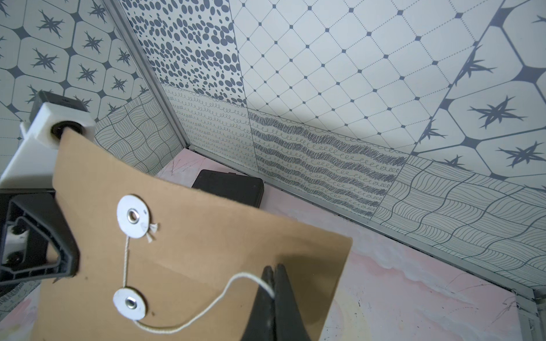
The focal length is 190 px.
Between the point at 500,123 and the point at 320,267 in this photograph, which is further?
the point at 500,123

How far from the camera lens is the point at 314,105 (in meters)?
0.44

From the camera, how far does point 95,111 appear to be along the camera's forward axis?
575 millimetres

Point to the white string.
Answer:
[242,274]

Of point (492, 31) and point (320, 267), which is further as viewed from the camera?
point (492, 31)

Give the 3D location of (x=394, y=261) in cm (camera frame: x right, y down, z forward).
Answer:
(32.4, 22.5, 52.8)

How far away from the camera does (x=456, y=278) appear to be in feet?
1.62

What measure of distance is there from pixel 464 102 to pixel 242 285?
41.1 centimetres

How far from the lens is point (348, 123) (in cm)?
43.0

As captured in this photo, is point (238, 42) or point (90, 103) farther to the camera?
point (90, 103)

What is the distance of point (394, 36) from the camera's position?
29.6 centimetres

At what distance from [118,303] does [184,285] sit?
57 millimetres

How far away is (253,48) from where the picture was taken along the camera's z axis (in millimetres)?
421

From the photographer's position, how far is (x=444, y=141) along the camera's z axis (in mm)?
361

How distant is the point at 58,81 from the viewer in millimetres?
485

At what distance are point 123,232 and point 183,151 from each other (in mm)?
789

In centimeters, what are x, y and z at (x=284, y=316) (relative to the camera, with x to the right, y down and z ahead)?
(0.4, 4.5, 6.6)

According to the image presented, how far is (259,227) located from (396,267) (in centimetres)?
57.6
